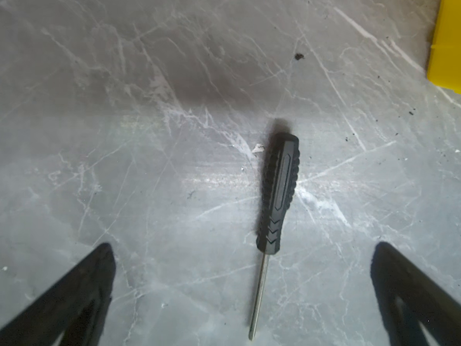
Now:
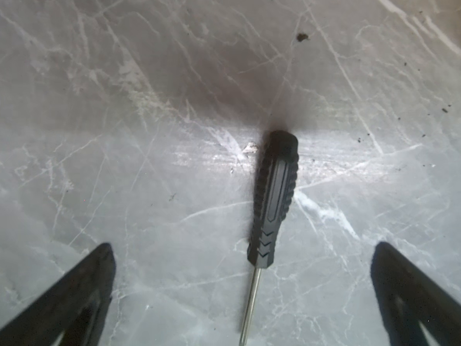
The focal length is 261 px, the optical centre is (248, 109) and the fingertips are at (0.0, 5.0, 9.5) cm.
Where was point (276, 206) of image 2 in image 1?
[282, 195]
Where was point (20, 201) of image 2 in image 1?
[50, 205]
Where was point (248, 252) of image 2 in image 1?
[257, 243]
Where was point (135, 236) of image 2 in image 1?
[155, 234]
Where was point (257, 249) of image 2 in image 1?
[266, 236]
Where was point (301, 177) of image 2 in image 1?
[301, 172]
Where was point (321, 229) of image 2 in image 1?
[318, 219]
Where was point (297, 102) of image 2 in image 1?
[296, 108]
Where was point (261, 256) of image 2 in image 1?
[269, 242]
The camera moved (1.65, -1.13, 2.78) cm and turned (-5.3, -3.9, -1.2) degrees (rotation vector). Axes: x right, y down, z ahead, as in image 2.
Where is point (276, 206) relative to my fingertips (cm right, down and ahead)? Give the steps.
Same point in image 1: (282, 195)
Lens distortion: small
Without the rotation = (282, 195) rotated by (5.3, 3.9, 1.2) degrees = (298, 171)
Shift in y = 171 - 206 = -35 px
Pixels from centre = 171 - 109 = 62 px
Depth = (focal length * move down - pixels from centre * move ahead) / shift = (261 * (-1.13) - 62 * 2.78) / (-35) = (-294.93 - 172.36) / (-35) = -467.29 / (-35) = 13.4 cm
Right of the camera ~ 1.4 cm
Down from the camera ~ 4.6 cm
From the fingertips = (right, down, depth) - fingertips = (1.4, 4.6, 13.4) - (0.0, 5.0, 9.5) = (1.4, -0.4, 3.9) cm
Is that point where the fingertips would close? no
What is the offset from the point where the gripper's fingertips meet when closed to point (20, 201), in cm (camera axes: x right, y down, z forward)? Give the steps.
Same point in image 1: (50, 205)
Lens distortion: small
Without the rotation = (50, 205) rotated by (5.3, 3.9, 1.2) degrees = (80, 171)
Shift in x = 80 - 20 = 60 px
Pixels from centre = 80 - 248 = -168 px
Depth = (focal length * move right - pixels from centre * move ahead) / shift = (261 * 1.65 - (-168) * 2.78) / 60 = (430.65 - (-467.04)) / 60 = 897.69 / 60 = 15.0 cm
Right of the camera ~ -13.1 cm
Down from the camera ~ 4.9 cm
From the fingertips = (right, down, depth) - fingertips = (-13.1, 4.9, 15.0) - (0.0, 5.0, 9.5) = (-13.1, -0.1, 5.5) cm
Is that point where the fingertips would close? no
